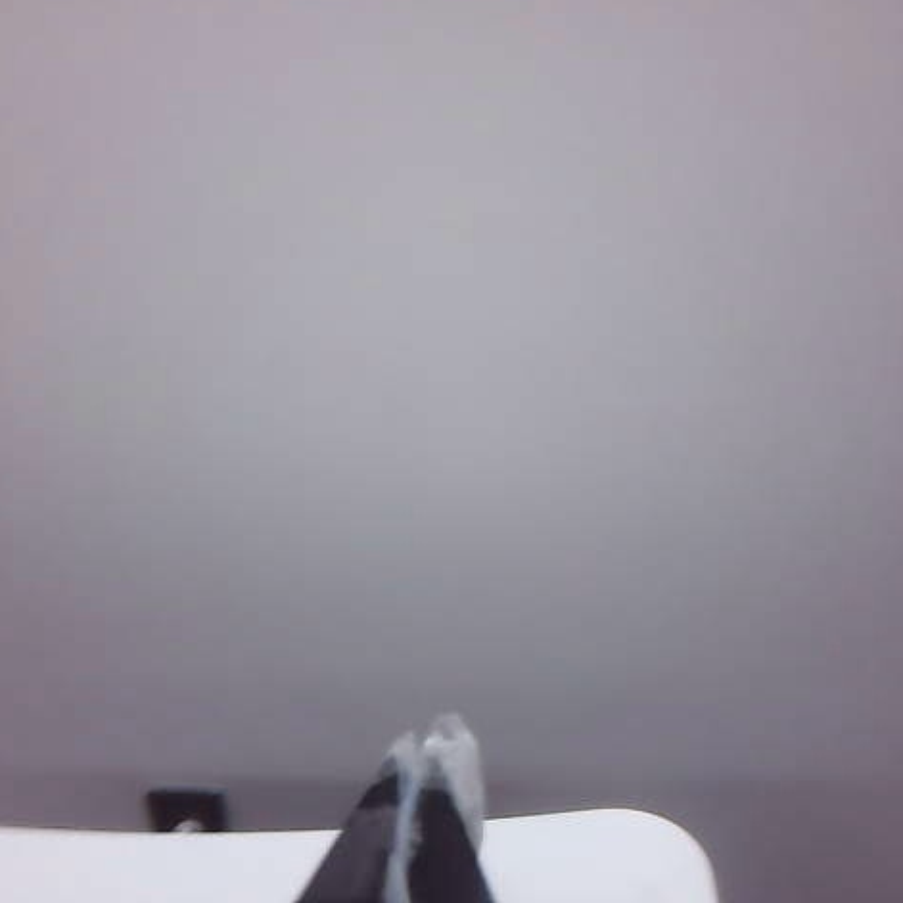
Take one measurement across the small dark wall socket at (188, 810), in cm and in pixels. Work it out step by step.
True size: about 9.2 cm
Edges: (148, 810), (225, 810)
Apparent size = 225 - 148 = 77 px
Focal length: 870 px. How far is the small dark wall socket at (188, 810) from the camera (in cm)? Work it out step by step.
Distance = focal length * true size / apparent size = 870 * 9.2 / 77 = 103.9 cm
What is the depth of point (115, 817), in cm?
101.7
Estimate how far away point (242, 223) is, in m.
0.753
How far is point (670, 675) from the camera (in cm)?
85.3
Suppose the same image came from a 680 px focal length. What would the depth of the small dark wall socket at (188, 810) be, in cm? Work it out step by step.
Distance = focal length * true size / apparent size = 680 * 9.2 / 77 = 81.2 cm
